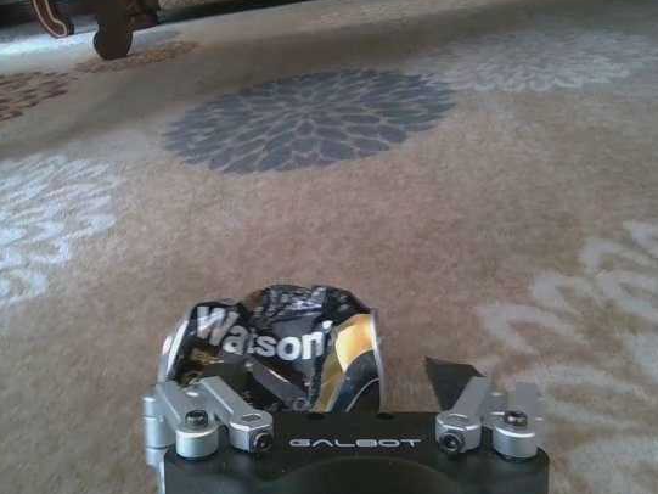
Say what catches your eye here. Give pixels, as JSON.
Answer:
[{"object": "crumpled dark trash", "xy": [273, 346]}]

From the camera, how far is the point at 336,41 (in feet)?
3.16

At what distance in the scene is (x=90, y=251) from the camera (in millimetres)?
393

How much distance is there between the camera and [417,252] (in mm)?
335

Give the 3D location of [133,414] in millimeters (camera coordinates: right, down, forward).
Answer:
(-104, 89, 245)

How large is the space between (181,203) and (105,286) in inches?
4.85

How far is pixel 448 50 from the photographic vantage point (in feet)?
2.57

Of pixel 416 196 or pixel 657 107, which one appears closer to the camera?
pixel 416 196

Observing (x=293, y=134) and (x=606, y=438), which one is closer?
(x=606, y=438)

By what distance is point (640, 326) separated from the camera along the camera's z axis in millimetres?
253

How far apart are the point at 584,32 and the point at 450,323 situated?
0.71 m

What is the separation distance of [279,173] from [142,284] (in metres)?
0.19

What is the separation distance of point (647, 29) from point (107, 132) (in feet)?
2.65

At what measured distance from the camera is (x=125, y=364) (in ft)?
0.91

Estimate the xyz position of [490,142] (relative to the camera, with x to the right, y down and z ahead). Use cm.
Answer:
(15.7, -10.1, 46.8)

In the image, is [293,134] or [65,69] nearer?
[293,134]

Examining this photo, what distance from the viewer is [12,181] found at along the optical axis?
1.805 ft

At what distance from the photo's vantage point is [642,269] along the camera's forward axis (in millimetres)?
291
